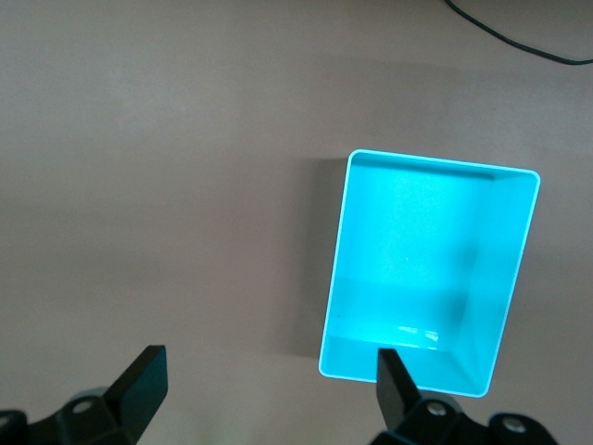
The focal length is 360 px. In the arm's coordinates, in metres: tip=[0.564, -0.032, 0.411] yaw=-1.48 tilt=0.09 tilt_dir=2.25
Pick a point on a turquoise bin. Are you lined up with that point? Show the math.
Turquoise bin: pixel (433, 229)
Spot straight below the gripper: (307, 221)
Error right in the image ≈ 0.188 m
Error up in the image ≈ -0.013 m
Image right, in the arm's axes = (cos(yaw), sin(yaw)) = (cos(-1.48), sin(-1.48)) = (0.091, -0.996)
Image up, in the arm's axes = (-sin(yaw), cos(yaw)) = (0.996, 0.091)
Move = error right × image right + error up × image up = 0.188 × (0.091, -0.996) + (-0.013) × (0.996, 0.091) = (0.004, -0.188) m
New position = tip + move = (0.564, -0.032) + (0.004, -0.188) = (0.568, -0.220) m
Distance to move = √(0.004² + (-0.188)²) = 0.188 m
Lined up (within 0.02 m)? 0.188 ≥ 0.02, so no
